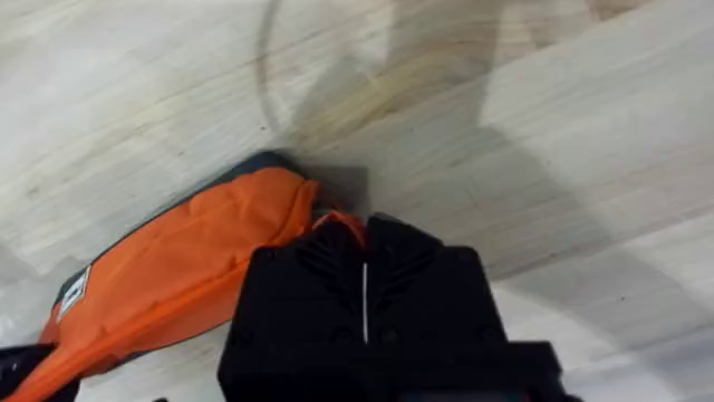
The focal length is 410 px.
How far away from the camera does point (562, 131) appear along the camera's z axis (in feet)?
0.806

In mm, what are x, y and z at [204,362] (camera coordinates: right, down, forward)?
(-129, 137, 334)

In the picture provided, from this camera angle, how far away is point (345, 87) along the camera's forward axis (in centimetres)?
24.8

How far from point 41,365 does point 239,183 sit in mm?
151

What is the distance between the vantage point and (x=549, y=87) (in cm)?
23.8

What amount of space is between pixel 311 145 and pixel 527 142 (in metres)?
0.134

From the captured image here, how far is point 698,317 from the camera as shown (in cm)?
28.2

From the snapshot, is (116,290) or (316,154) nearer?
(116,290)

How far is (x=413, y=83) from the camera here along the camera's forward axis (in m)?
0.244

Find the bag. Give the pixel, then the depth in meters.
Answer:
(191, 278), 0.212 meters

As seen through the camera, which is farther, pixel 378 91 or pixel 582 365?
pixel 582 365

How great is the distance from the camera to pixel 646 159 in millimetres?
247

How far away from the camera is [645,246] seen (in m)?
0.267

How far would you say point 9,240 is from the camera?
309mm

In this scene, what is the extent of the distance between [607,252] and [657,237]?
0.103ft

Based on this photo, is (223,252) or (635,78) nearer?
(223,252)

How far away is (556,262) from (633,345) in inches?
3.59

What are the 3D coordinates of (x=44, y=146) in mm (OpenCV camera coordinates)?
(-218, -33, 279)
